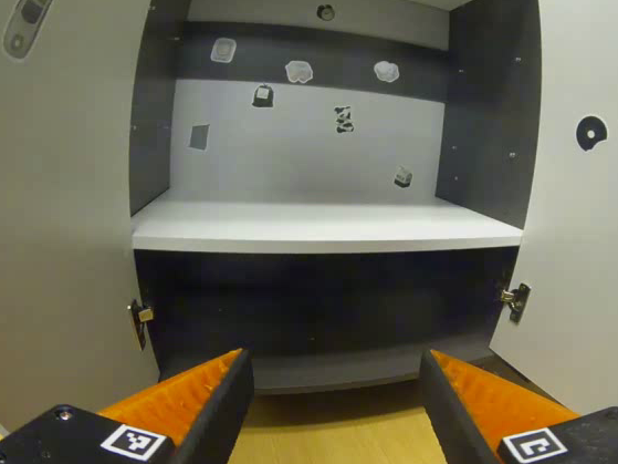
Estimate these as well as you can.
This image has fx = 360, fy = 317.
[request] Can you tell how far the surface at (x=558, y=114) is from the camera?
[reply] 30 centimetres.
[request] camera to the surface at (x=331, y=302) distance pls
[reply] 52 centimetres.
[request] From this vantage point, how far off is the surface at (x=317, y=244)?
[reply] 32 centimetres.
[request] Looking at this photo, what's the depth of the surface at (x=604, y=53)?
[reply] 22 centimetres.
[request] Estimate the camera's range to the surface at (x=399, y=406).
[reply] 43 centimetres.
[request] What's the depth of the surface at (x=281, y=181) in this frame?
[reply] 58 centimetres.
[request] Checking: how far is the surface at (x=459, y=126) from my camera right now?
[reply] 54 centimetres.
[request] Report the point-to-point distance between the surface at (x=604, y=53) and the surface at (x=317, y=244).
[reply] 37 centimetres.
